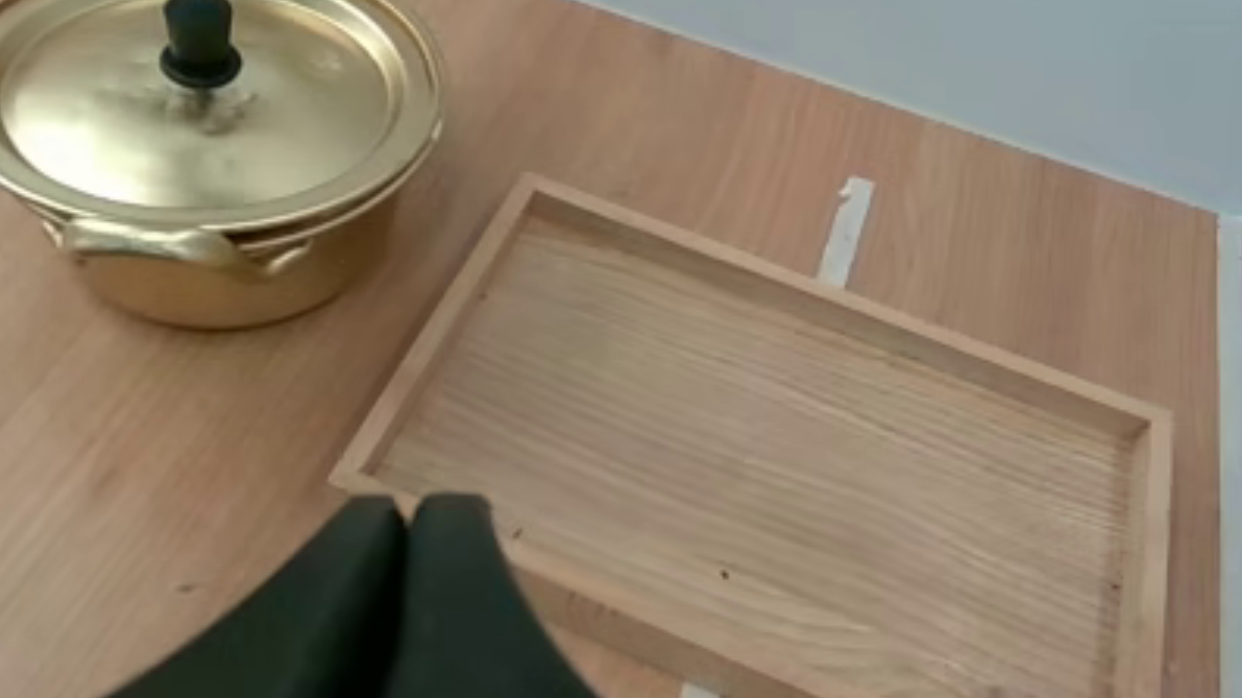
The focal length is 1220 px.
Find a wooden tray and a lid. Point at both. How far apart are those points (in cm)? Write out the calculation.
Wooden tray: at (796, 461), depth ≈ 42.5 cm
Lid: at (192, 95), depth ≈ 41.9 cm
Offset across the image ≈ 24.6 cm
Depth offset = 42.5 − 41.9 = 0.6 cm
Straight-line distance = √(offset across the image² + depth offset²) = √(24.6² + 0.6²) = 24.6 cm
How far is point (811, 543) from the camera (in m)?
0.404
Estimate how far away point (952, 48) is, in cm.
54.8
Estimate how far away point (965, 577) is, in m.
0.401
